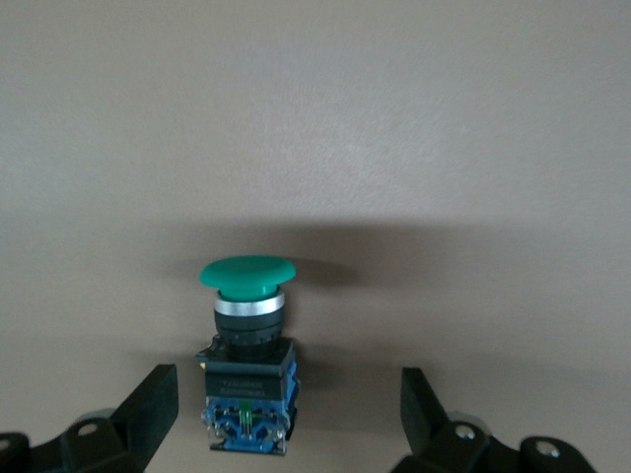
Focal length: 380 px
Query: Please report the distance between the lens and pixel [273, 224]. (in millimetres) Number only.
Result: 168
Query: At what distance from the camera does pixel [114, 68] appear, in millimetres? Number only.
Result: 170
Query: Tell me how far into the scene pixel [139, 364] sits, measured from the camera. (in millimetres) Number only.
Result: 181
Query: Pixel [273, 224] is how far from pixel [449, 115], in millimetres? Number only.
Result: 87
Query: distance camera pixel [155, 15]
(in millimetres) Number only.
Result: 166
Query: Find the distance between pixel [449, 115] and the camera. (in millimetres) Number only.
Result: 157
